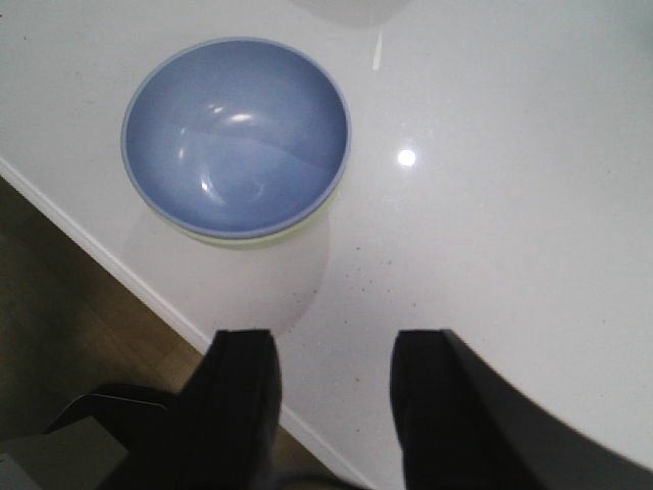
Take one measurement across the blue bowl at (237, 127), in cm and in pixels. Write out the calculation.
True span ≈ 13.5 cm
Edges: (121, 143), (348, 133)
Apparent span = √((348 − 121)² + (143 − 133)²) = 227 px
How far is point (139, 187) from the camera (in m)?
0.29
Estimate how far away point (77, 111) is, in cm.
39.5
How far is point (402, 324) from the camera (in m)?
0.33
